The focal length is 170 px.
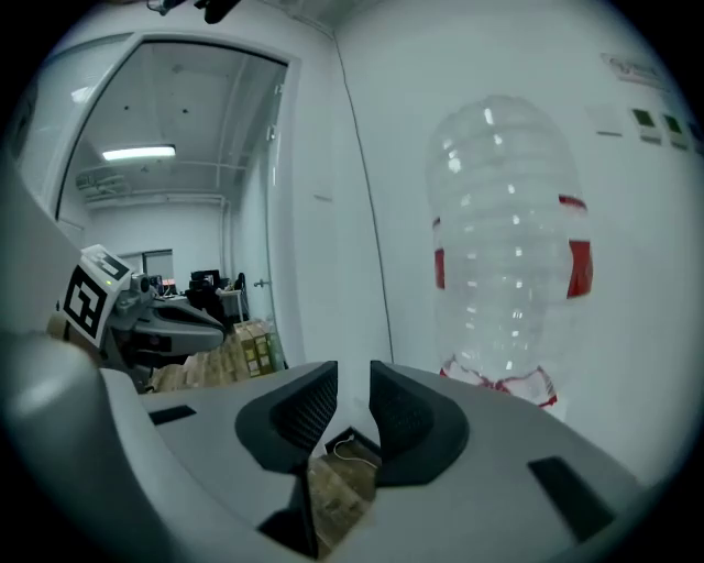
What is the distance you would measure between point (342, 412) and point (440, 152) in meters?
1.166

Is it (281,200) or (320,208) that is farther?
(320,208)

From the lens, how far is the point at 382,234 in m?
0.557

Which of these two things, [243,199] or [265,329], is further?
[243,199]

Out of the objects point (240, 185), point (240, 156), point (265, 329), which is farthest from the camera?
point (240, 185)

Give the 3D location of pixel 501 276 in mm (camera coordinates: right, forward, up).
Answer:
(161, 146, 3)

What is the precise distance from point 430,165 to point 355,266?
1.592 ft

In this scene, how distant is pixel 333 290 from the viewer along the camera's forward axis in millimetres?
740

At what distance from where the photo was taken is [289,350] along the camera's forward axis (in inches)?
24.37

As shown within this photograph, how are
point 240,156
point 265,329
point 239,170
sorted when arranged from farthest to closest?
1. point 239,170
2. point 240,156
3. point 265,329

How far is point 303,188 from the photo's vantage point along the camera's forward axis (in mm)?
622

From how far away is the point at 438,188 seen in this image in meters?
0.200

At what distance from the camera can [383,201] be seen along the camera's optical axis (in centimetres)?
53.5

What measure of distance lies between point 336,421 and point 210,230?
397.5cm

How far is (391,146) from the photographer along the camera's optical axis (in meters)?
0.475

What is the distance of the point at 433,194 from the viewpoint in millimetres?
212

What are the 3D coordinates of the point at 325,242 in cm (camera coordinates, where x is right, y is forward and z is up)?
(-12.1, 70.1, 16.1)

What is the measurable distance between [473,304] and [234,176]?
4185 mm

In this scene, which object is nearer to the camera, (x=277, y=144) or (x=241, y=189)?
(x=277, y=144)

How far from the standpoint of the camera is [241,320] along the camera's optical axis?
2888mm

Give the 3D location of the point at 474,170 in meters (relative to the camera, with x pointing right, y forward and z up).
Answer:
(0.137, 0.142, 0.123)

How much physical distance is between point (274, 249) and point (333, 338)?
1.544 ft

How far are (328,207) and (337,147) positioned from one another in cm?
30.5
